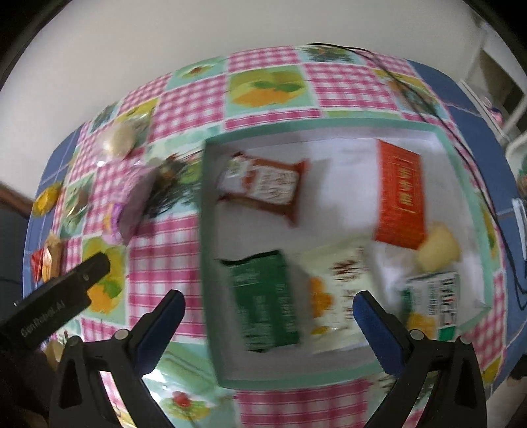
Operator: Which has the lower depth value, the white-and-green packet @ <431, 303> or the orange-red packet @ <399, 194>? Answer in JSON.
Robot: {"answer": "white-and-green packet"}
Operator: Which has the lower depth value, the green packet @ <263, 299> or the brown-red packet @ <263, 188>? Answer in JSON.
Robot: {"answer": "green packet"}
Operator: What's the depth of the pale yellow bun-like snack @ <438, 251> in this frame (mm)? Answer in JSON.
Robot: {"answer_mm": 127}
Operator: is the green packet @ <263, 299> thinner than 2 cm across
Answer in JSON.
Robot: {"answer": false}
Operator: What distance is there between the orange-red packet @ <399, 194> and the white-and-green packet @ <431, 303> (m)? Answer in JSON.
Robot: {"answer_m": 0.106}
